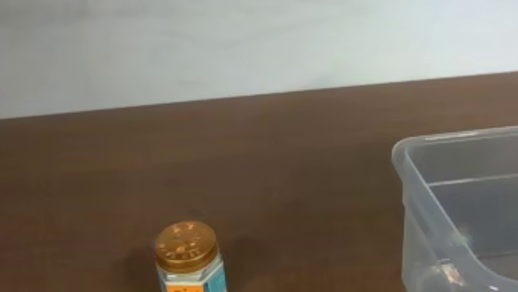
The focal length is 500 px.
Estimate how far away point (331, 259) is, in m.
0.354
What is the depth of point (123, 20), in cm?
57.2
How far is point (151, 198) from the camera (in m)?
0.439
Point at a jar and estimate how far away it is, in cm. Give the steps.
Pixel: (186, 245)
Edges: (160, 275), (222, 263)
Apparent size = √((222 − 160)² + (275 − 263)²) = 63 px
Physical size ≈ 3.8 cm
Distance from the camera = focal length × physical size / apparent size = 500 × 3.8 / 63 = 30.2 cm
